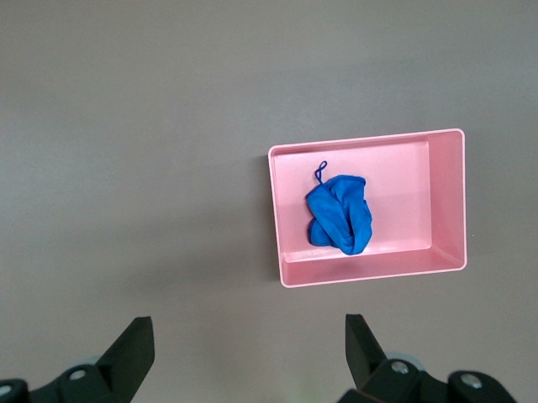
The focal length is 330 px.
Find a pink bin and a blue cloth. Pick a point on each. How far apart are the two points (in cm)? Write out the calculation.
Pink bin: at (414, 171), depth ~ 62.4 cm
Blue cloth: at (340, 224), depth ~ 58.8 cm
Offset across the image ~ 17.9 cm
Depth offset = 62.4 - 58.8 = 3.6 cm
Distance = sqrt(offset across the image**2 + depth offset**2) = sqrt(17.9**2 + 3.6**2) = 18.3 cm
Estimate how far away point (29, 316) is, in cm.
66.1
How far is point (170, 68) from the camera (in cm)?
59.4
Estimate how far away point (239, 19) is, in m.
0.58
